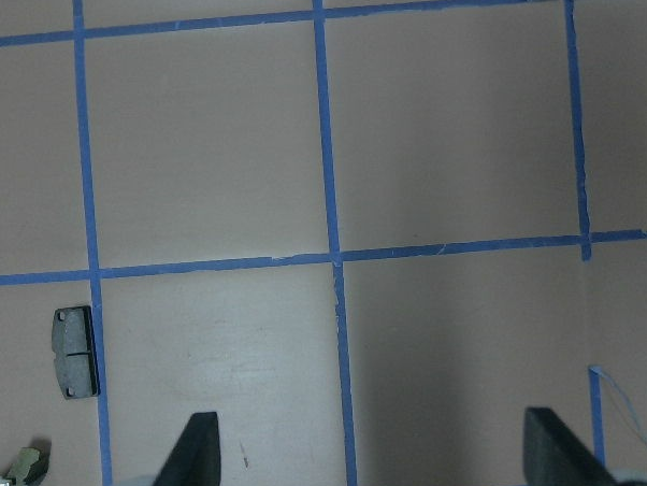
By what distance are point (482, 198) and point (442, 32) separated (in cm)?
16.7

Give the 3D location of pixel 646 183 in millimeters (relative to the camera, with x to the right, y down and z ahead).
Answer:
(314, -58, 480)

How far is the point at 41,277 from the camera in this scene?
19.61 inches

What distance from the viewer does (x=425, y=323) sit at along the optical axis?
0.486m

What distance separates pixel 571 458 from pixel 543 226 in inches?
15.92

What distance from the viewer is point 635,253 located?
0.480m

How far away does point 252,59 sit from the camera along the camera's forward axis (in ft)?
1.614

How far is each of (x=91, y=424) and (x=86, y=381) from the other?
0.046 m

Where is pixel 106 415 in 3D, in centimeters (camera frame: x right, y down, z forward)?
(-21.4, 17.1, 49.5)

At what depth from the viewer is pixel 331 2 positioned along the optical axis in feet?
1.606

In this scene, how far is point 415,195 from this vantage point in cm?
48.7

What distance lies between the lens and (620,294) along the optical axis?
1.575ft

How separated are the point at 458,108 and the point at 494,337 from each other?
8.91 inches

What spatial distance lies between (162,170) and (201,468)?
0.410 meters

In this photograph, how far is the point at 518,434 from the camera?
482mm

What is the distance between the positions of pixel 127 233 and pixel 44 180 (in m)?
0.099

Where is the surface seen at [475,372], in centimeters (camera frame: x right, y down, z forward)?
(14.8, 12.6, 48.4)

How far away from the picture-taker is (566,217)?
482mm
